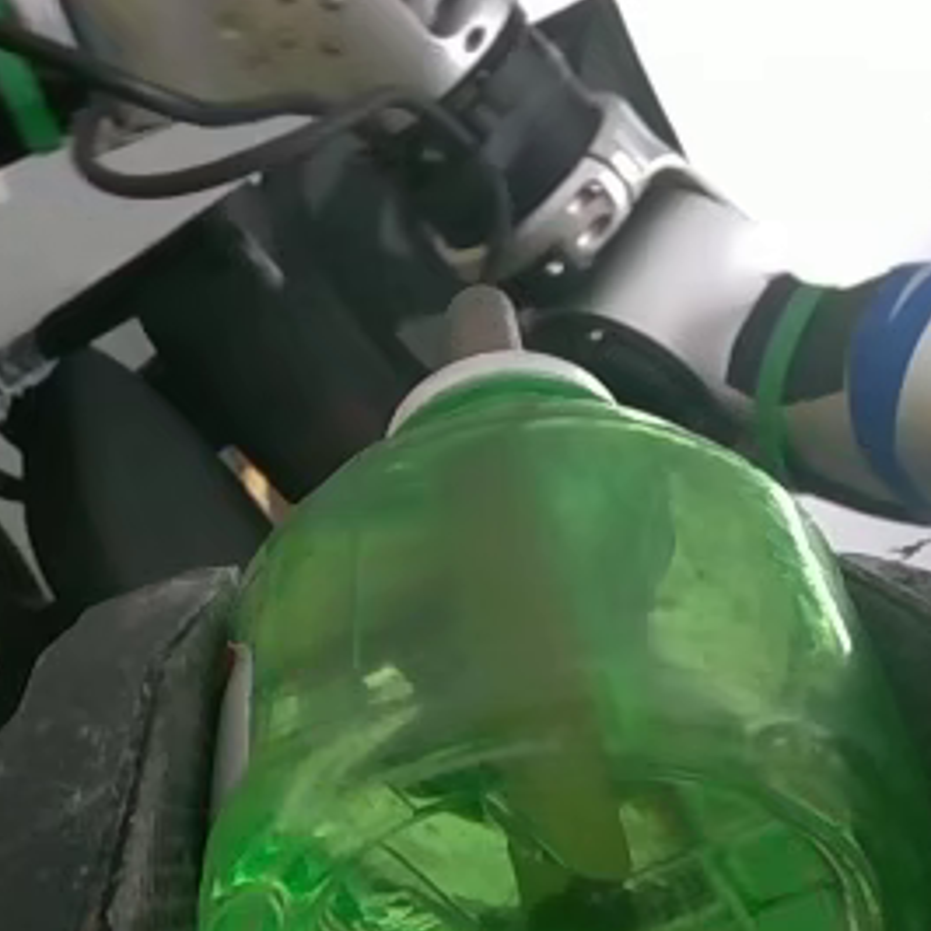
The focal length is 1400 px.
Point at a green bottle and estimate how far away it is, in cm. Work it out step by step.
Position in the image: (575, 859)
Endpoints: (225, 711), (923, 795)
Size in pixels = √((923 - 225)² + (795 - 711)²) = 703 px
True size ≈ 3.8 cm
Depth = focal length × true size / size in pixels = 1400 × 3.8 / 703 = 7.6 cm
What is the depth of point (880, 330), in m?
0.345
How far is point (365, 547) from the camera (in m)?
0.083
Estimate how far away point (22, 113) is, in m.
0.341
